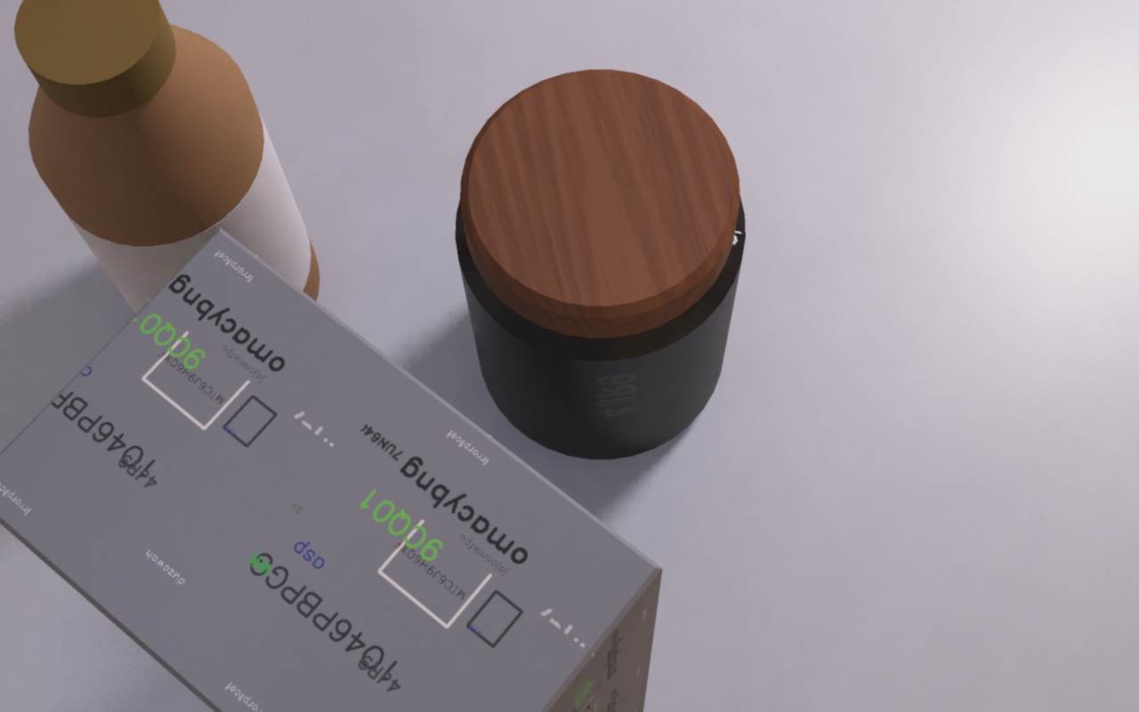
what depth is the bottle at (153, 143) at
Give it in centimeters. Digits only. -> 34.0
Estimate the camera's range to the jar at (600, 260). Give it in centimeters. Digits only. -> 33.8
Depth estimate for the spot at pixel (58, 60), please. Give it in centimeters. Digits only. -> 32.0
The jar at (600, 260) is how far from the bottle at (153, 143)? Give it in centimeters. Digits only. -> 10.0
